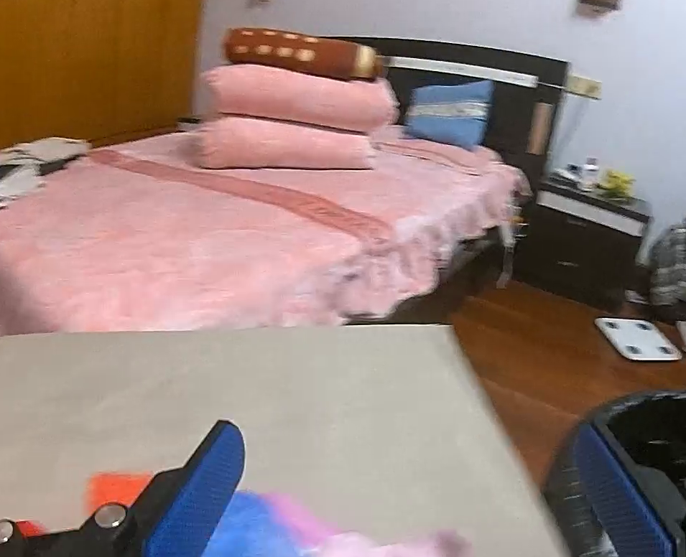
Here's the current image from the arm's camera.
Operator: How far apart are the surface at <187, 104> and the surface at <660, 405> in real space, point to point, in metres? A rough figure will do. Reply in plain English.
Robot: As the crow flies, the surface at <187, 104> to the surface at <660, 405> is 3.80 metres.
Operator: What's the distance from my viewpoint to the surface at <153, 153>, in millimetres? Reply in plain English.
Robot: The distance from the camera to the surface at <153, 153> is 1653 millimetres.
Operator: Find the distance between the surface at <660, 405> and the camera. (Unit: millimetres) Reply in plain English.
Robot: The distance from the camera to the surface at <660, 405> is 360 millimetres.
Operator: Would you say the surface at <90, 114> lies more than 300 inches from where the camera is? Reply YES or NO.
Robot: NO
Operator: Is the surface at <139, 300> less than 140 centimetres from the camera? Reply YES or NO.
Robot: YES
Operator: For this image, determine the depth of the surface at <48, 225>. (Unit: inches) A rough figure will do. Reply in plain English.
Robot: The surface at <48, 225> has a depth from the camera of 34 inches.
